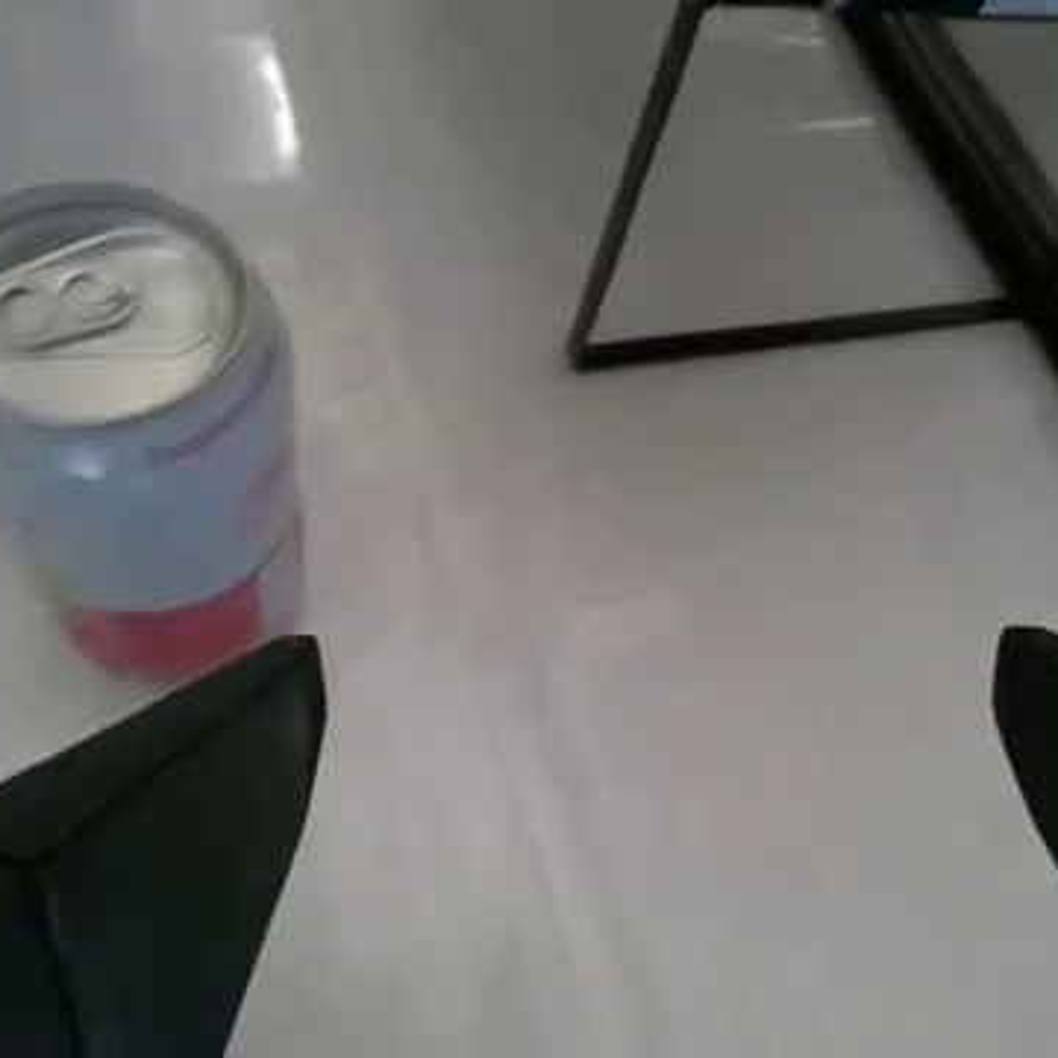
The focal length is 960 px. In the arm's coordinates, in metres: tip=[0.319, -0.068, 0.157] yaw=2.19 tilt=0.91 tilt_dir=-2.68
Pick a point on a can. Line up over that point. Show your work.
Can: at (101, 377)
Where the gripper would land: (495, 910)
Error right in the picture: about -0.083 m
Error up in the picture: about 0.061 m
Picture right, in the arm's axes = (cos(yaw), sin(yaw)) = (cos(2.19), sin(2.19)) = (-0.580, 0.814)
Picture up, in the arm's axes = (-sin(yaw), cos(yaw)) = (-0.814, -0.580)
Move = error right * picture right + error up * picture up = -0.083 * (-0.580, 0.814) + 0.061 * (-0.814, -0.580) = (-0.002, -0.103) m
New position = tip + move = (0.319, -0.068) + (-0.002, -0.103) = (0.317, -0.171) m
Length of the move = sqrt((-0.002)^2 + (-0.103)^2) = 0.103 m
Lined up already (within 0.02 m)? 0.103 >= 0.02, so no
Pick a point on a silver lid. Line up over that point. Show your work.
Silver lid: at (83, 307)
Where the gripper would land: (495, 910)
Error right in the picture: about -0.088 m
Error up in the picture: about 0.073 m
Picture right, in the arm's axes = (cos(yaw), sin(yaw)) = (cos(2.19), sin(2.19)) = (-0.580, 0.814)
Picture up, in the arm's axes = (-sin(yaw), cos(yaw)) = (-0.814, -0.580)
Move = error right * picture right + error up * picture up = -0.088 * (-0.580, 0.814) + 0.073 * (-0.814, -0.580) = (-0.008, -0.114) m
New position = tip + move = (0.319, -0.068) + (-0.008, -0.114) = (0.311, -0.182) m
Length of the move = sqrt((-0.008)^2 + (-0.114)^2) = 0.114 m
Lined up already (within 0.02 m)? 0.114 >= 0.02, so no
